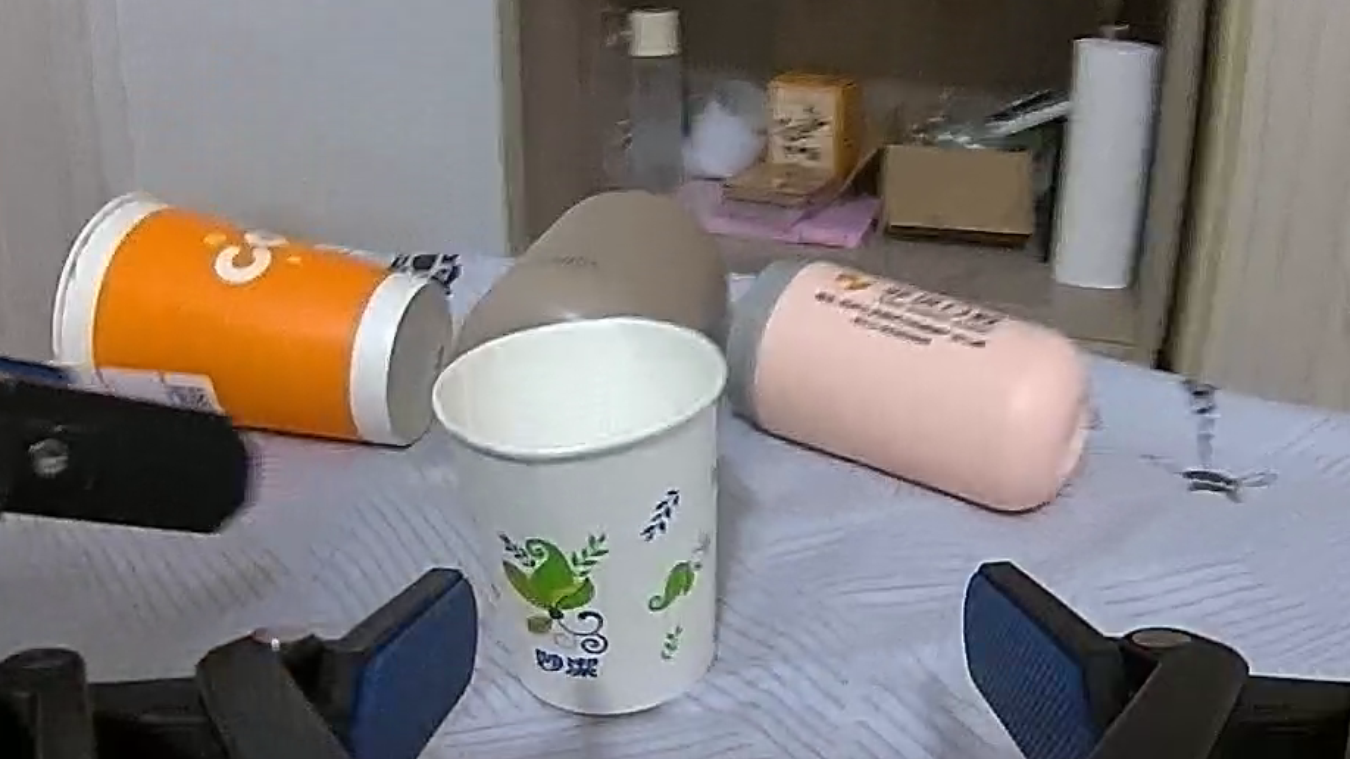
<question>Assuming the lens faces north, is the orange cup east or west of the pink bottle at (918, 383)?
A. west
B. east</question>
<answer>A</answer>
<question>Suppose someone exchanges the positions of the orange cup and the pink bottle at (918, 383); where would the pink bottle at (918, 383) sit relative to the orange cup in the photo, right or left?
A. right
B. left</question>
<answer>B</answer>
